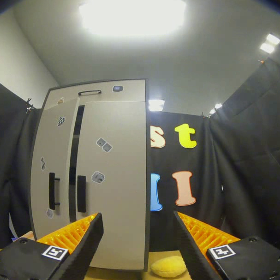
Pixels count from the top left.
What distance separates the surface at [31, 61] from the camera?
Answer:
5.0 feet from the camera.
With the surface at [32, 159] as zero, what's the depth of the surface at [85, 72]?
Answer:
5.3 feet.
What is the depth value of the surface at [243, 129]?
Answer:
It's roughly 2.7 feet from the lens.
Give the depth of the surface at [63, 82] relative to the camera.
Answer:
7.7 feet.
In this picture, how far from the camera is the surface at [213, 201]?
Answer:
Looks like 3.1 feet.
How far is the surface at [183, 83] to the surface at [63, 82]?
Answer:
Just about 7.2 feet.
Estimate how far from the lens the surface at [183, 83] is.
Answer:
It's roughly 7.5 feet from the lens.
